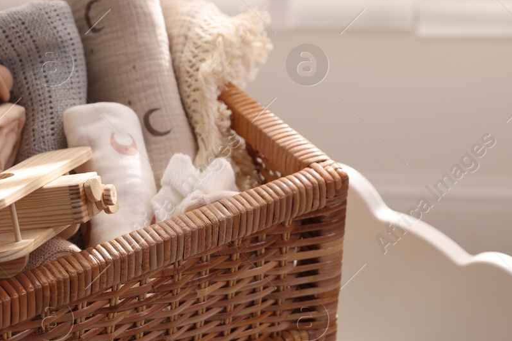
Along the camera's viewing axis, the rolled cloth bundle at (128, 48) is 1.26 meters out.
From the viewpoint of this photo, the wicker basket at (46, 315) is 1.03 meters away.
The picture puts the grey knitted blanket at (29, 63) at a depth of 1.23 meters.
